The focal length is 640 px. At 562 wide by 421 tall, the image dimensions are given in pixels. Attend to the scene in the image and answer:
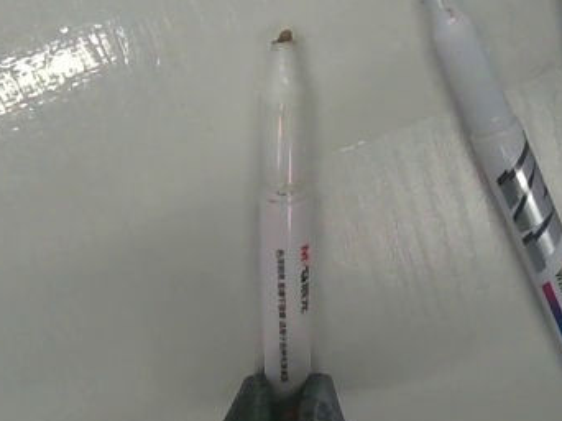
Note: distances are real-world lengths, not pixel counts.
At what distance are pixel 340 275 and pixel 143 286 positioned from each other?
43 millimetres

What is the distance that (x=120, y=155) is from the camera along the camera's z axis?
0.426 feet

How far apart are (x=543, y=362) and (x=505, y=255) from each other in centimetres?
3.1

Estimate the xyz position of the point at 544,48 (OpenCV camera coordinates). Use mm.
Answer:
(52, -32, 126)

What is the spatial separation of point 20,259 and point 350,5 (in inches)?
3.28

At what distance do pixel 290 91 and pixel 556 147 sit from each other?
0.187ft

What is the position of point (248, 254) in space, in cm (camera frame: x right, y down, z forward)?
(-0.7, 0.9, 13.7)

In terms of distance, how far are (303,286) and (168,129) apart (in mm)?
41

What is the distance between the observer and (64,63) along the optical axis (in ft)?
0.408

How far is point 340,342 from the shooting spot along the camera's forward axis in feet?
0.474

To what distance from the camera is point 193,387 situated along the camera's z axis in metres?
0.147

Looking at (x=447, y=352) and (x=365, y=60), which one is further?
(x=447, y=352)

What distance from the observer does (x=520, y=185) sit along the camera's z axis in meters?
0.127

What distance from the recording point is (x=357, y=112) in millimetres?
129

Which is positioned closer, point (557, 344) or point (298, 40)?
point (298, 40)

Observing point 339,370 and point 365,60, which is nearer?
point 365,60

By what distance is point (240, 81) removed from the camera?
4.97 inches

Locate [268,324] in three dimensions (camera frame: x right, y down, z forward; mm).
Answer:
(-3, 24, 134)

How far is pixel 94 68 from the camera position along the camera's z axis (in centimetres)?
12.5

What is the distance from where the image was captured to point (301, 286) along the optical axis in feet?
0.433
